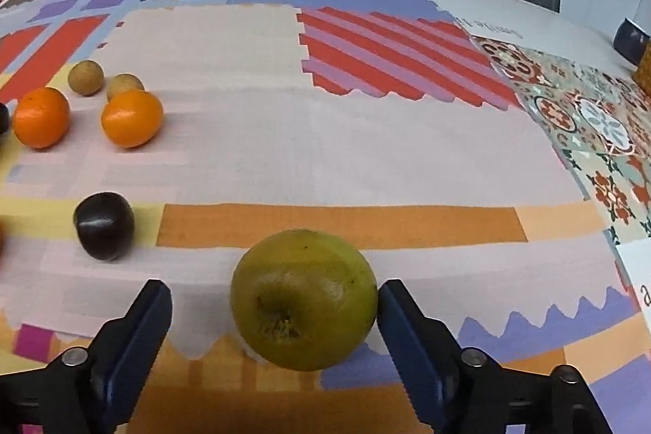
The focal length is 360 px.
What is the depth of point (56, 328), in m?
0.124
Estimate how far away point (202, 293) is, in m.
0.141
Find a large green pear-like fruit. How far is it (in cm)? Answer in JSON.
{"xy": [302, 291], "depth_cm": 9.9}
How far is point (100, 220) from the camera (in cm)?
13.6
